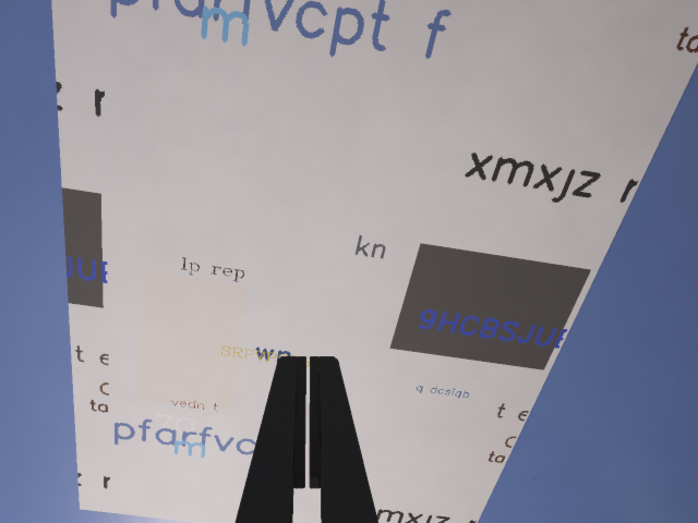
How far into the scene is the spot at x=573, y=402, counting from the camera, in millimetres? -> 254
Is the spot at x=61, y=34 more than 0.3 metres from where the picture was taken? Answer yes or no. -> no
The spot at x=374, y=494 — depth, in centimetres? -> 27.7
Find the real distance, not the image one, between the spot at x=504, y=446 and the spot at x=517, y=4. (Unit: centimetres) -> 19.5
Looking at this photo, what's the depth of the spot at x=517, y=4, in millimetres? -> 173
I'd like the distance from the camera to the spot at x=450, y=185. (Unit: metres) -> 0.200
